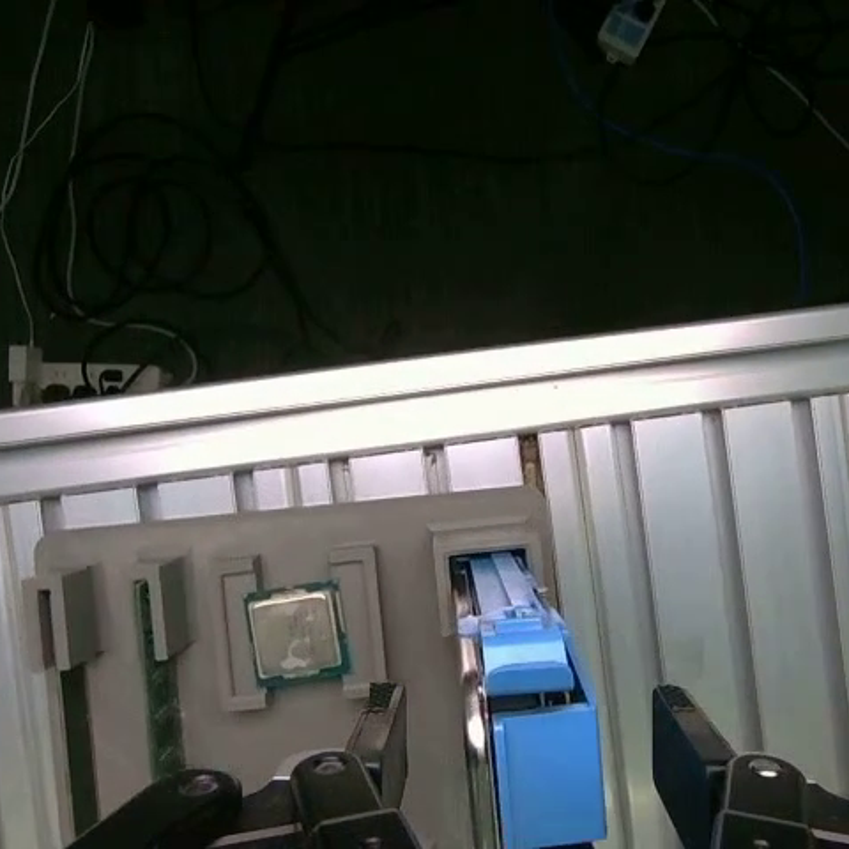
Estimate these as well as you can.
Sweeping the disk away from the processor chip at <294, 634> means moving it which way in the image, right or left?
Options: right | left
right
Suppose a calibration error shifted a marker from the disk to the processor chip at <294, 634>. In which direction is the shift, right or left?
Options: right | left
left
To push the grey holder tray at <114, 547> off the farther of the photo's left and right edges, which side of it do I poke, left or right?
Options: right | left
left
